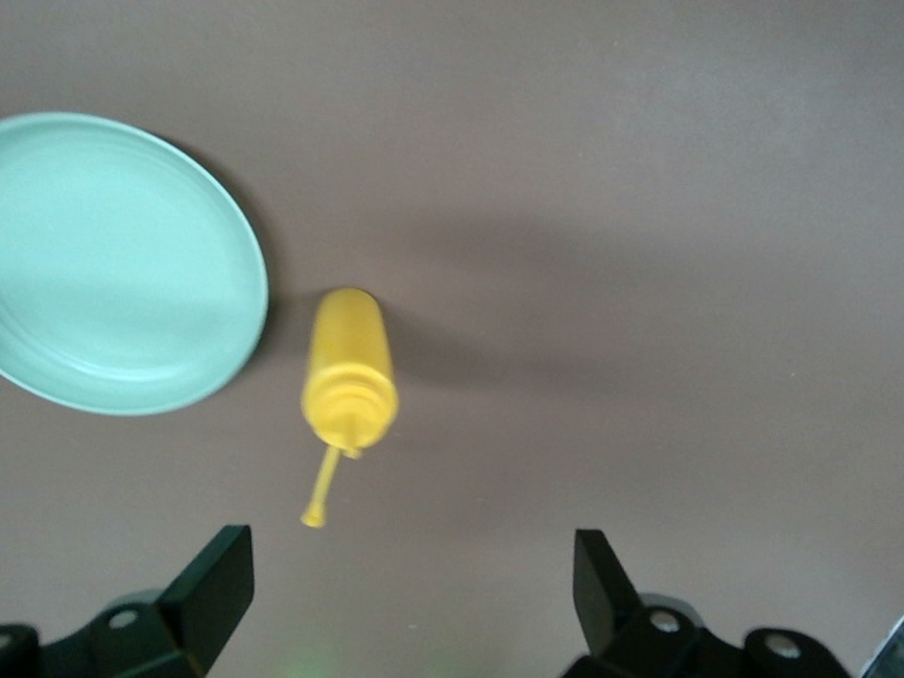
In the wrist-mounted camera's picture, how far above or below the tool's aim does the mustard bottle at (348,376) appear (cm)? up: 2.9
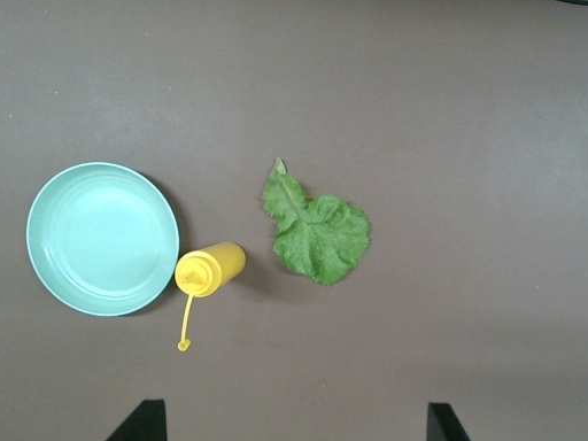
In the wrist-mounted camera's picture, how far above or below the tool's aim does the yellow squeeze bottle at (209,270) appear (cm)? up: 0.8
